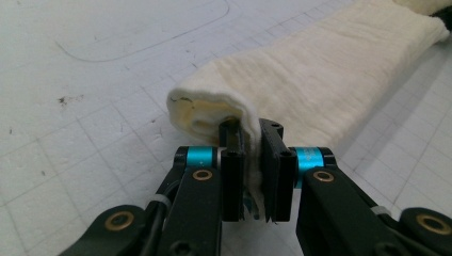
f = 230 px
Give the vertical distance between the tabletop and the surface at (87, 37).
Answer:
0.0 inches
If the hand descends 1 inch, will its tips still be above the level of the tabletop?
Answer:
No
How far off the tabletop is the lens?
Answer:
4.3 inches
